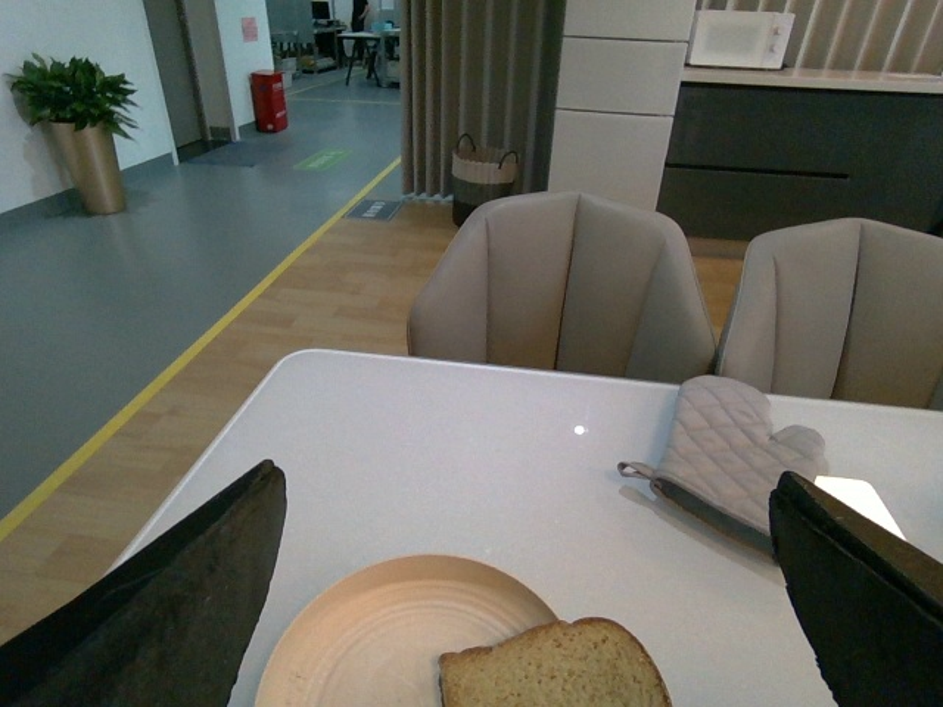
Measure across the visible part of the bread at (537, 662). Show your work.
Physical span ≈ 14.7 cm
Edge pixels: (439, 662), (653, 662)
Span in the image = 653 - 439 = 214 px
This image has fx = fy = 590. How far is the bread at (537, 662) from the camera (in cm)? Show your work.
Distance from the camera = focal length × physical span / span in the image = 590 × 14.7 / 214 = 40.5 cm
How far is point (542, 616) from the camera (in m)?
0.446
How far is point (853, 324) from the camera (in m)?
0.859
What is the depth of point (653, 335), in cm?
87.1
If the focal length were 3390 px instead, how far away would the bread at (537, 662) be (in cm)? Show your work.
Distance from the camera = focal length × physical span / span in the image = 3390 × 14.7 / 214 = 232.9 cm
